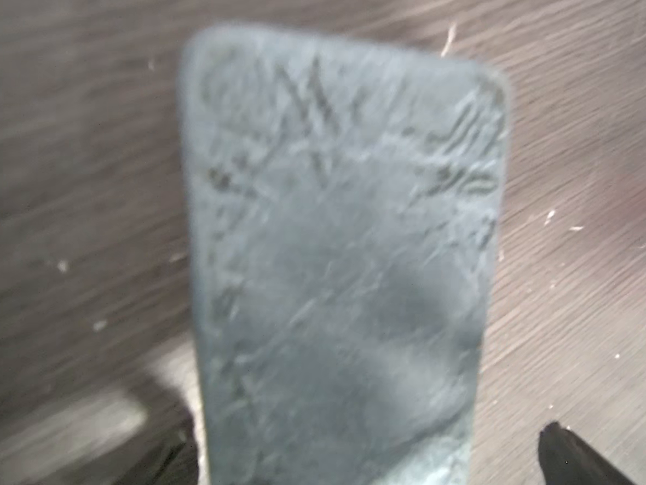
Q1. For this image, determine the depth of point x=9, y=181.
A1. 0.076 m or so.

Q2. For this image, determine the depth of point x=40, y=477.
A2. 0.090 m or so.

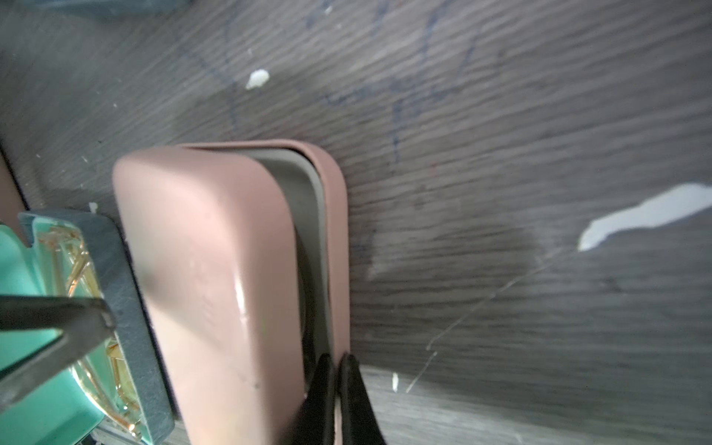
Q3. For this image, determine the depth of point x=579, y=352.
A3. 0.069 m or so.

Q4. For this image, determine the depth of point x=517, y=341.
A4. 0.075 m or so.

